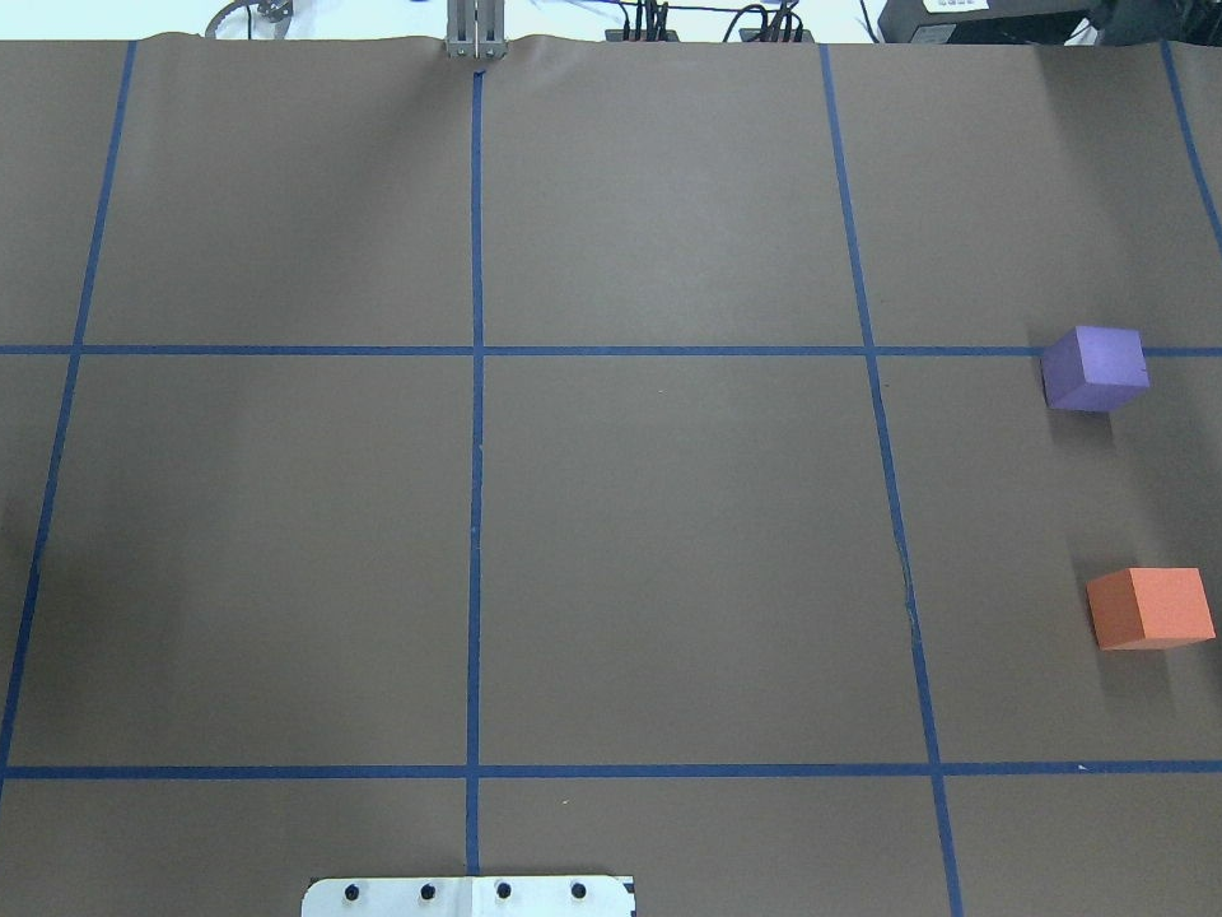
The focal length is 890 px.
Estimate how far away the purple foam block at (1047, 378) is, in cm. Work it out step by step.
True size ≈ 6.2 cm
Endpoints: (1044, 348), (1050, 409)
Apparent size = √((1050 − 1044)² + (409 − 348)²) = 61 px
Depth = focal length × true size / apparent size = 890 × 6.2 / 61 = 90.5 cm
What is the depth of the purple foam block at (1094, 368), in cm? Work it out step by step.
True size ≈ 7.8 cm
Endpoints: (1094, 327), (1094, 409)
Apparent size = 409 − 327 = 82 px
Depth = focal length × true size / apparent size = 890 × 7.8 / 82 = 84.7 cm
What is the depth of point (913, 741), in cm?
76.8
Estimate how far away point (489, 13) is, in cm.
97.5
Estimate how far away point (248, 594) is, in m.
0.81
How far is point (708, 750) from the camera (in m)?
0.77
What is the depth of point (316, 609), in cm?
80.9
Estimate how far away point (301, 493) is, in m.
0.85
